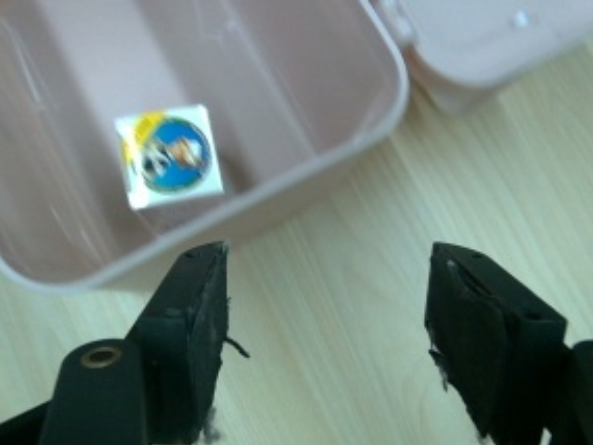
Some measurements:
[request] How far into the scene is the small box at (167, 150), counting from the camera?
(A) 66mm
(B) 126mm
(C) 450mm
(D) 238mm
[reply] (D) 238mm
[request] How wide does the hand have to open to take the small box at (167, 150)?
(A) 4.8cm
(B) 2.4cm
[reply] (A) 4.8cm
